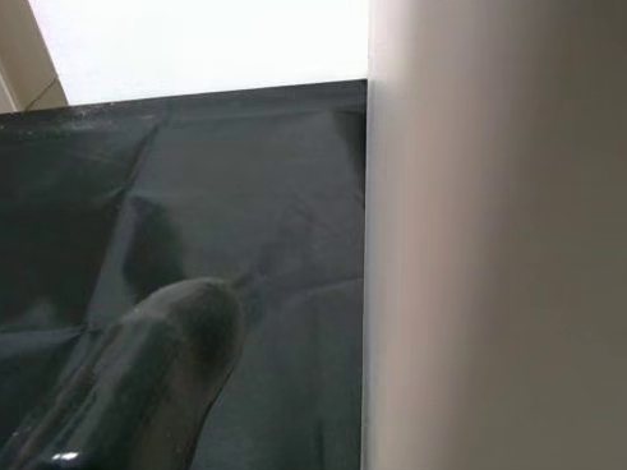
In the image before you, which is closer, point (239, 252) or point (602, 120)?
point (602, 120)

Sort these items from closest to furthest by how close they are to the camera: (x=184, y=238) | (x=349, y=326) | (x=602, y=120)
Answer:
(x=602, y=120) → (x=349, y=326) → (x=184, y=238)

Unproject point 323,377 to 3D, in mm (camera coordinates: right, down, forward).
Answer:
(5, 63, 230)

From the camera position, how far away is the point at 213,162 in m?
0.38

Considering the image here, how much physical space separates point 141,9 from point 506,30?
463 mm

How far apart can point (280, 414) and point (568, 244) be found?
0.18 meters

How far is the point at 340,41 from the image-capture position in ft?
1.60

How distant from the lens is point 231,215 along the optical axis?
33.0 cm

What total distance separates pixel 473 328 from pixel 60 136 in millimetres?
441

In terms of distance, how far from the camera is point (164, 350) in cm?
7.2

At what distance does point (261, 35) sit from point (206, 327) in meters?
0.44

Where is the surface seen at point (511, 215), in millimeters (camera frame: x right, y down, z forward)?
(23, -2, 59)

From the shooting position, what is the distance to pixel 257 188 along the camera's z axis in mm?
353

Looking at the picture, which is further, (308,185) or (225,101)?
(225,101)

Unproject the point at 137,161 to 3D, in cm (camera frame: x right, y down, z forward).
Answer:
(-12.8, -5.4, 39.1)

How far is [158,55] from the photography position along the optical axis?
1.598 feet

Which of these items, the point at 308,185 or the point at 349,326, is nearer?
the point at 349,326

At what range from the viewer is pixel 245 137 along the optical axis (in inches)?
16.03

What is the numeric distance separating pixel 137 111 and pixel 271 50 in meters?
0.14

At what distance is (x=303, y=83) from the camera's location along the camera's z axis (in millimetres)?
508

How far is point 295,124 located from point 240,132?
0.04m

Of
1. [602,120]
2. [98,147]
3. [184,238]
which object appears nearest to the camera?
[602,120]

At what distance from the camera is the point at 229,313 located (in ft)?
0.34
